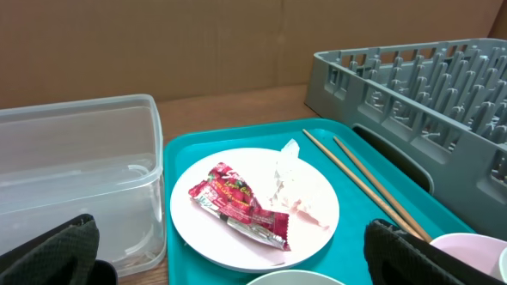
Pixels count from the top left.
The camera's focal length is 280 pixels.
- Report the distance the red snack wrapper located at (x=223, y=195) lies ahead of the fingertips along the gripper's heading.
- 18.5 cm
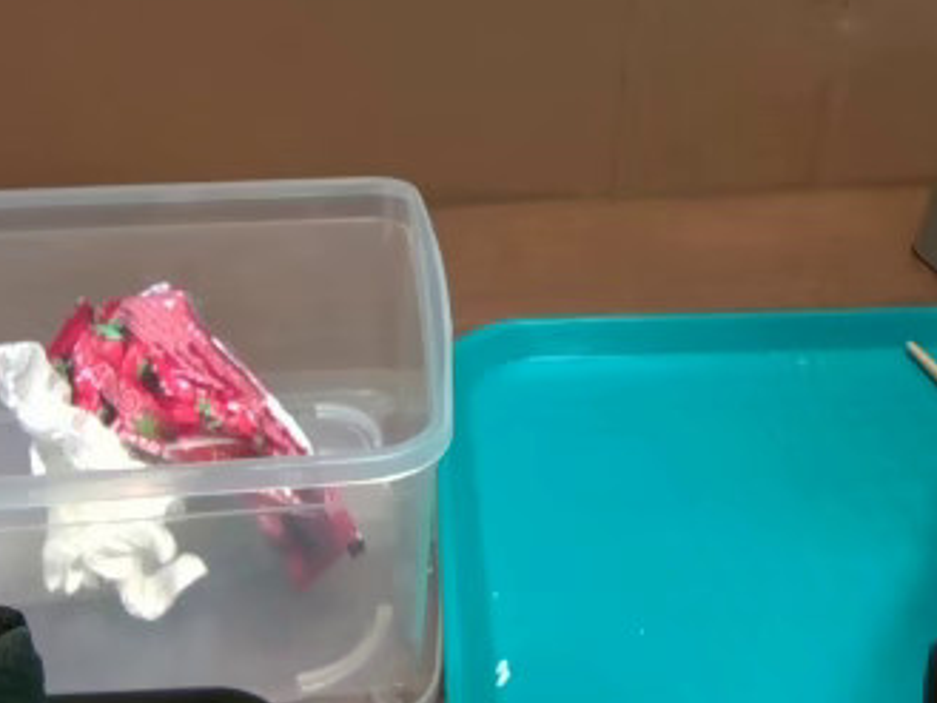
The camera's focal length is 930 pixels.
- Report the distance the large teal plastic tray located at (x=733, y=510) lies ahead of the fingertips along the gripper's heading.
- 21.7 cm
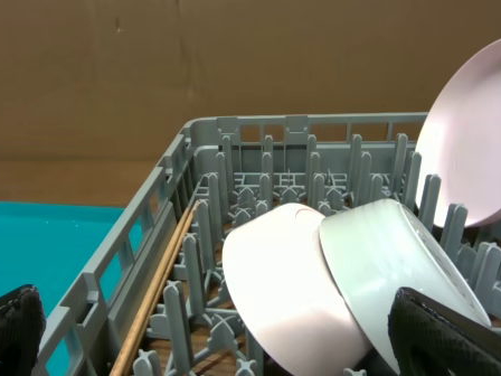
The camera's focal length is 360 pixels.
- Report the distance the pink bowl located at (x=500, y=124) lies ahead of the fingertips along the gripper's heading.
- 24.6 cm
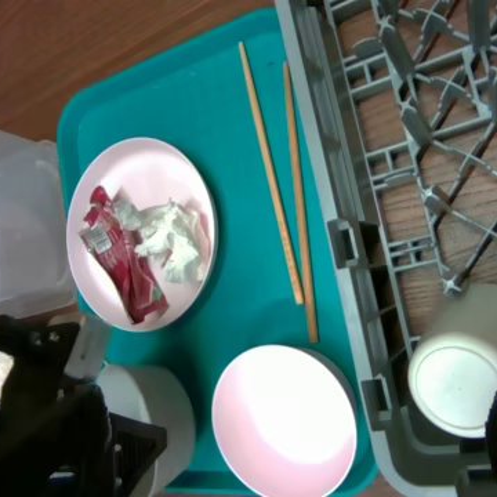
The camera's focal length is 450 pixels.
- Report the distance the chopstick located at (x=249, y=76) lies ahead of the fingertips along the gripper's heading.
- 35.4 cm
